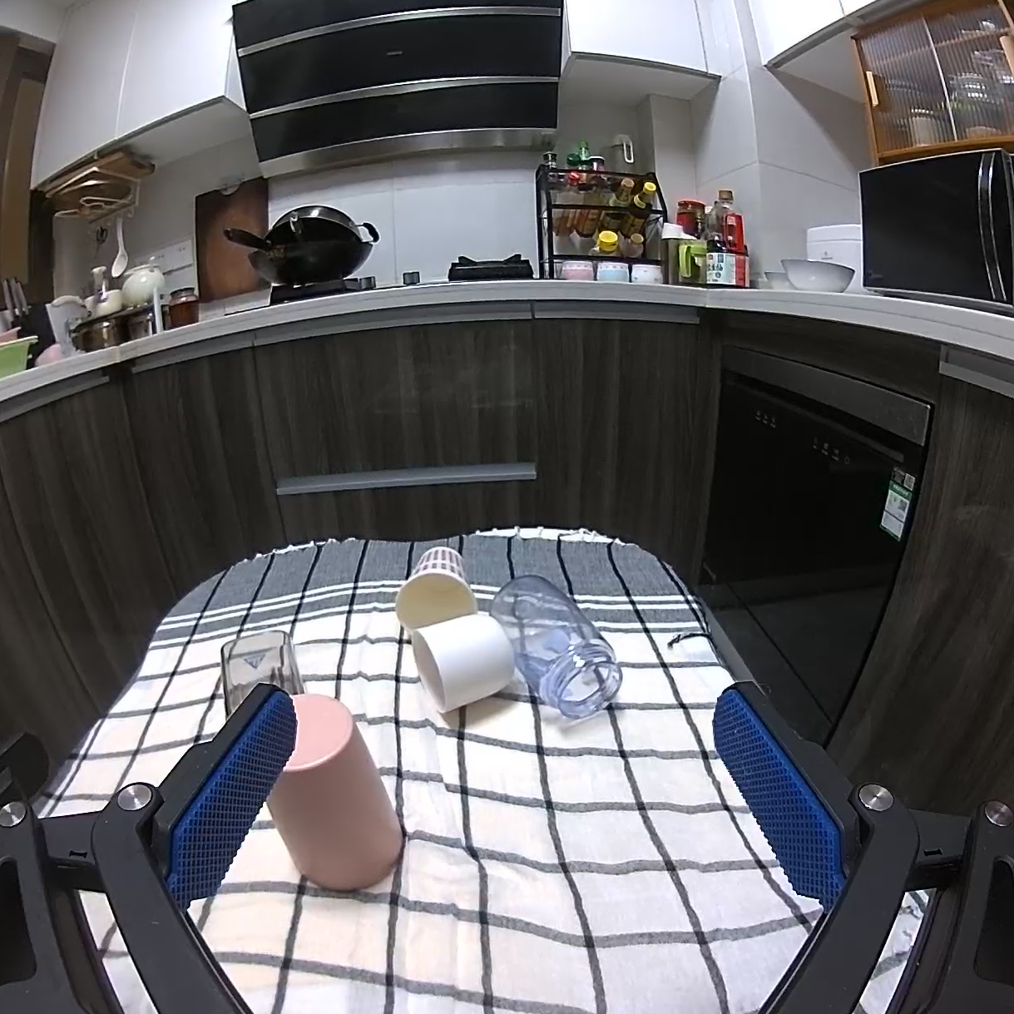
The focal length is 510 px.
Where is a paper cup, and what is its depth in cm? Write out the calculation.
Position in the image: (462, 659)
Opposite edges: (452, 619), (476, 699)
Size in pixels = √((476 − 452)² + (699 − 619)²) = 84 px
Real size ≈ 6.4 cm
Depth = focal length × real size ÷ size in pixels = 510 × 6.4 ÷ 84 = 38.9 cm
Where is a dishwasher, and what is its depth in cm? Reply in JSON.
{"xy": [818, 467], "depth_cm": 68.4}
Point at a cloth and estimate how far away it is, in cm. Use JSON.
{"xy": [586, 884], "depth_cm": 24.7}
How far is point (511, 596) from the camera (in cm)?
42.4
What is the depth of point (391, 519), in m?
1.143
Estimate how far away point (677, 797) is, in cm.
30.0
